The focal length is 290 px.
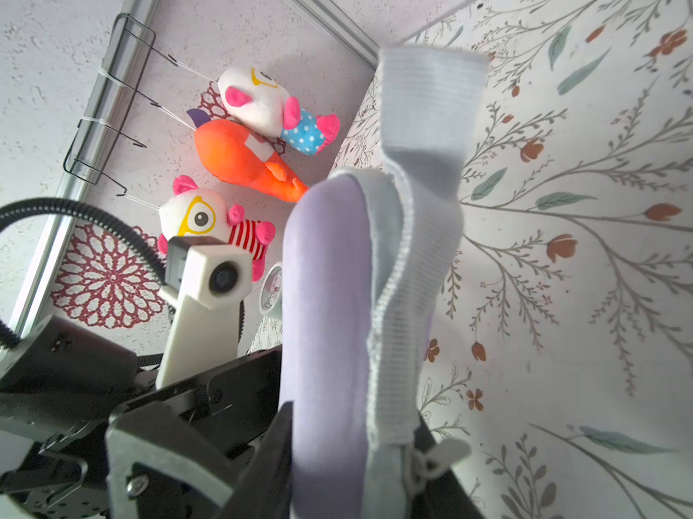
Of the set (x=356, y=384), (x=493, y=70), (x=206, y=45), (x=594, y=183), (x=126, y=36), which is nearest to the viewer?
(x=356, y=384)

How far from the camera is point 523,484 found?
0.475ft

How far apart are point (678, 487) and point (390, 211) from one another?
0.145 metres

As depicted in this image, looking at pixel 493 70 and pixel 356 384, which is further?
pixel 493 70

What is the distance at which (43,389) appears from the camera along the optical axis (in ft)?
0.505

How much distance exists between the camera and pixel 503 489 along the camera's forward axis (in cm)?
15.1

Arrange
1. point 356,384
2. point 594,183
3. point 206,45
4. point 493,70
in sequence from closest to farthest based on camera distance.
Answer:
point 356,384 < point 594,183 < point 493,70 < point 206,45

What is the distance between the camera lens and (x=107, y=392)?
6.80 inches

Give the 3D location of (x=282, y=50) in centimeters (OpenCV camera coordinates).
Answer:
(-12.1, -36.8, 54.1)

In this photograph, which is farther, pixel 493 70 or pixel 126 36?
pixel 126 36

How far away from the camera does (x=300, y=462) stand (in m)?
0.072

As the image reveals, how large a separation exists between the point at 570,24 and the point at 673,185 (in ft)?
0.498

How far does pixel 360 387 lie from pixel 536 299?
0.475 feet

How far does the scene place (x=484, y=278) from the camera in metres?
0.200

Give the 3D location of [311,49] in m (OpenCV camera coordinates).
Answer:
(-0.068, -0.380, 0.557)

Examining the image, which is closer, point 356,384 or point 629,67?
point 356,384

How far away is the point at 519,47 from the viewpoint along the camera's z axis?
24.5cm

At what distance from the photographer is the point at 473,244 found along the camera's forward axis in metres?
0.218

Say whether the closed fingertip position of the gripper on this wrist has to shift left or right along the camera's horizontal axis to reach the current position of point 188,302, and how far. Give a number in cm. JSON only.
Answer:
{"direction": "left", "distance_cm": 8.3}

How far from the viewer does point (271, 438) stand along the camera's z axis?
0.076 meters

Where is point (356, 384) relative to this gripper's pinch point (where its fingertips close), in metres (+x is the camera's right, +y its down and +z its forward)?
(0.001, -0.021, -0.026)

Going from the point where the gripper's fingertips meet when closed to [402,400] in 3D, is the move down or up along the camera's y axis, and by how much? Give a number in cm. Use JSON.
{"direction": "up", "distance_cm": 1.7}

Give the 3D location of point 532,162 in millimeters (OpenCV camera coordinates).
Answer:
(128, -62, 199)

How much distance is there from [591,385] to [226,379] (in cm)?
17.4

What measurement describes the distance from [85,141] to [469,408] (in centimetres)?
62.5

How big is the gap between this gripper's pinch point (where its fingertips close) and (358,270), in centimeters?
5.4

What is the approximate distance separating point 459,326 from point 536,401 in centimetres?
6.2
